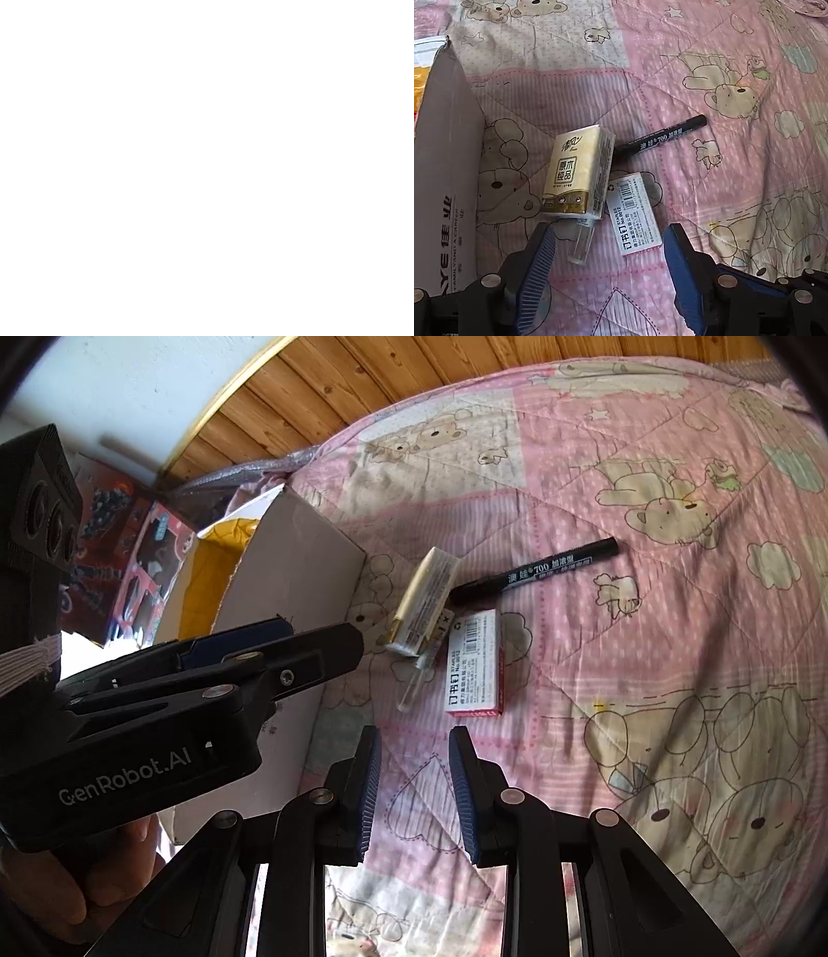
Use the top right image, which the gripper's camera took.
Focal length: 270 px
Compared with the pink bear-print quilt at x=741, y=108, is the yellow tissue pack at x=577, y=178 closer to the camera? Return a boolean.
True
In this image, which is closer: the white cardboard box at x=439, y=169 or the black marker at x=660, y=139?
white cardboard box
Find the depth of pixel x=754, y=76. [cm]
34.3
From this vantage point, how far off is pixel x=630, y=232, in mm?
229
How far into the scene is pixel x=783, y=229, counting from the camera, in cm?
27.4
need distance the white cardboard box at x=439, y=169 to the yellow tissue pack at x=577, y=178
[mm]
103
